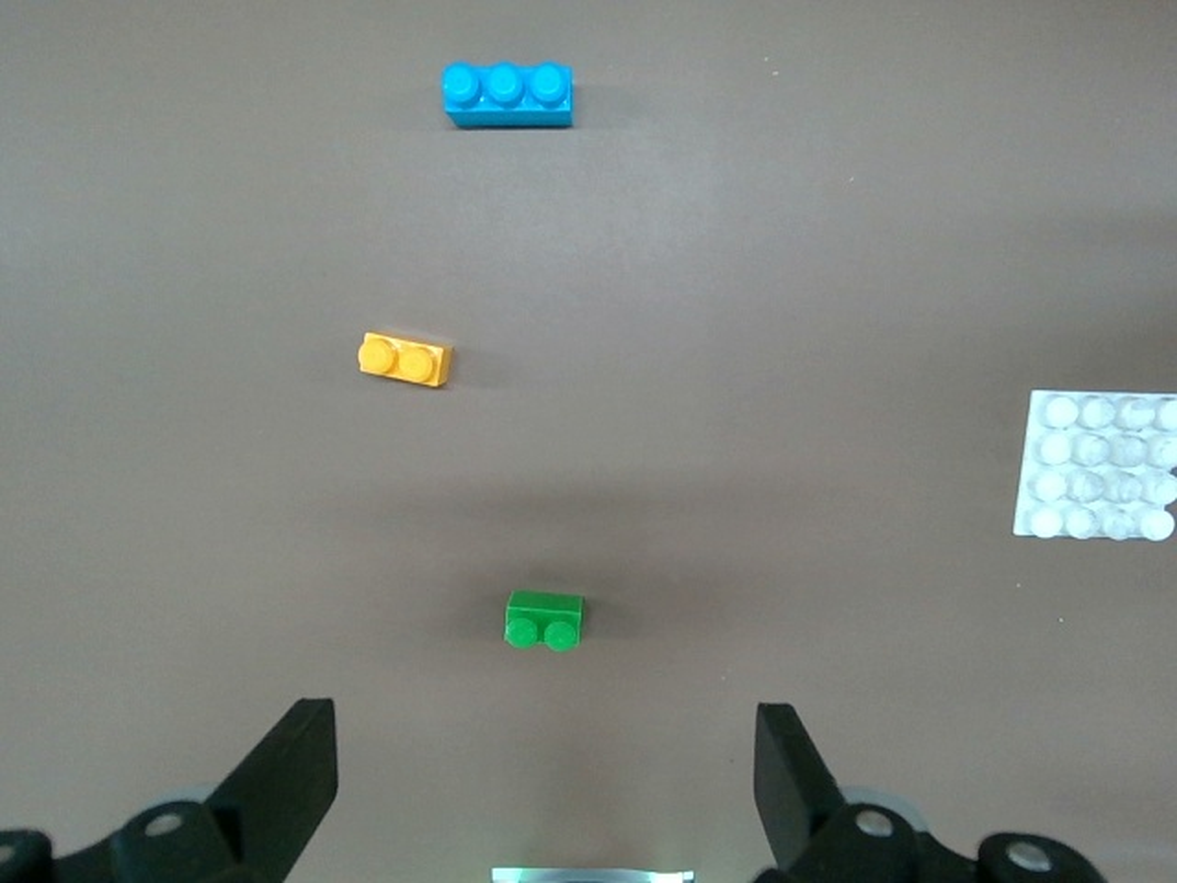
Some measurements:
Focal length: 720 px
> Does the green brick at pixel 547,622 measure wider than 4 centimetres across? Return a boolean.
true
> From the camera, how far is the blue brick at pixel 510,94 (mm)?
515 millimetres
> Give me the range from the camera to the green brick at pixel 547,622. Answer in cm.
59.0 centimetres
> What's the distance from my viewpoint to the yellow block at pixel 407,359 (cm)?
54.8 centimetres
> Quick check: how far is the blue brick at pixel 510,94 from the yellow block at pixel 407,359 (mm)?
208 millimetres
